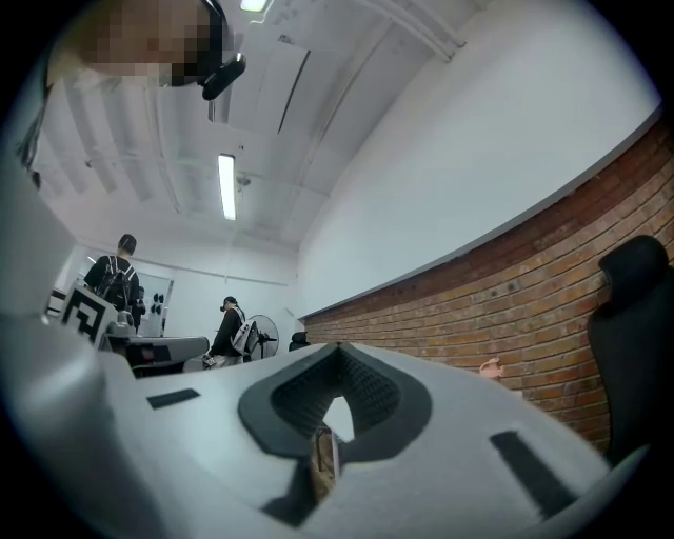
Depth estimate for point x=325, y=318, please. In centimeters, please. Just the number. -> 212.2
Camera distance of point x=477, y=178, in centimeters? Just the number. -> 53.5
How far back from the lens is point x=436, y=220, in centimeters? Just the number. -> 73.5
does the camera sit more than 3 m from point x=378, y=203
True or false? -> false
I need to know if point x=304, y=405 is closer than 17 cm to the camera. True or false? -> true
